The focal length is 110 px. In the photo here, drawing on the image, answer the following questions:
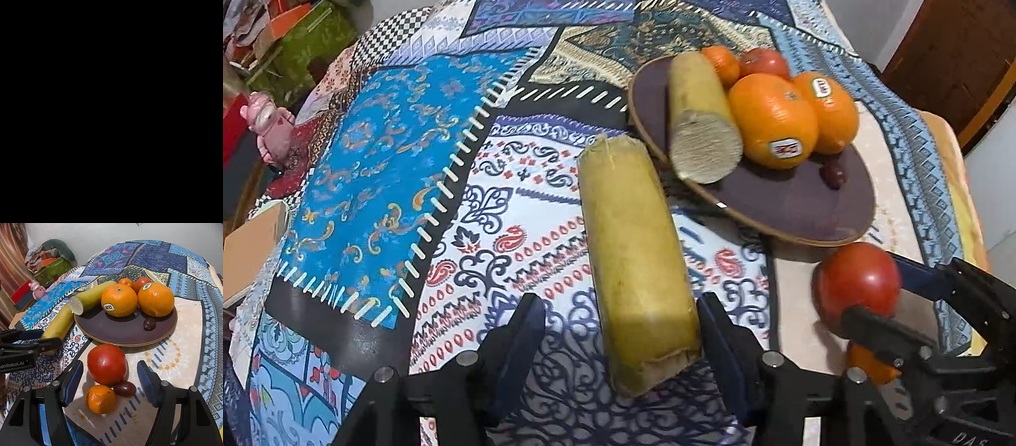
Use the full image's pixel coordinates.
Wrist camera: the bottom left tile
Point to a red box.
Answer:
[22,295]

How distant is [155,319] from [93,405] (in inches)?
6.29

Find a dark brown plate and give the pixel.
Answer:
(126, 332)

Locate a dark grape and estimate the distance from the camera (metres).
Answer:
[125,388], 0.107 metres

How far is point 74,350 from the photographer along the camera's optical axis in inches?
6.17

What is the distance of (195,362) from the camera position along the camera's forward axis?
0.361 ft

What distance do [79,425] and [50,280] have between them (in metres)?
1.594

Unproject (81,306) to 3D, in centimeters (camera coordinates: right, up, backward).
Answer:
(-4.9, 4.6, -16.6)

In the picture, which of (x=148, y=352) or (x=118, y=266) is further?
(x=118, y=266)

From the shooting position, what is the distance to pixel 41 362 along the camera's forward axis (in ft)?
0.485

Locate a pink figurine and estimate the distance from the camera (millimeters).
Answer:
(36, 290), 709 millimeters

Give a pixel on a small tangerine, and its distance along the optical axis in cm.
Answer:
(125, 282), 21.5 cm

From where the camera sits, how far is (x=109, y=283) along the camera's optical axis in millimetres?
208

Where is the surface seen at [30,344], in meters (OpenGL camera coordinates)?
(-0.102, -0.012, -0.104)

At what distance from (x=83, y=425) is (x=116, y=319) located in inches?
6.81

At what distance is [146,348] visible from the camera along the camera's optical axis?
143mm

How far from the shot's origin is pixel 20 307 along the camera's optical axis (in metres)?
0.709

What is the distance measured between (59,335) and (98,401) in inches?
4.82

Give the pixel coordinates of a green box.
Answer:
(52, 269)

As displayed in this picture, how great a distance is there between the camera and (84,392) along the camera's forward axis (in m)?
0.117

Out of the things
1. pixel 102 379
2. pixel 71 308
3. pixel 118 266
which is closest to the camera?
pixel 102 379

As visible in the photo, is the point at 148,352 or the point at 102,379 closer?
the point at 102,379

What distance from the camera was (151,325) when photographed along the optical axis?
0.511 ft
